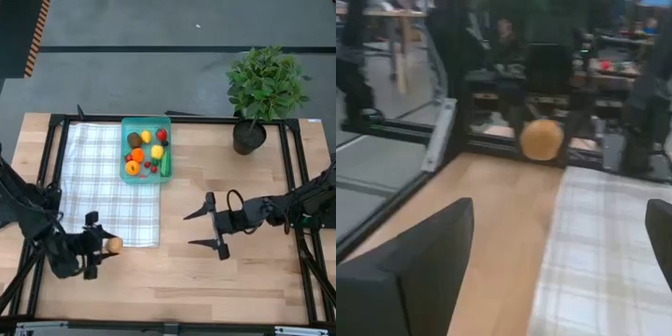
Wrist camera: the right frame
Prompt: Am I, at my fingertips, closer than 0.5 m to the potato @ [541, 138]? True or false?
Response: True.

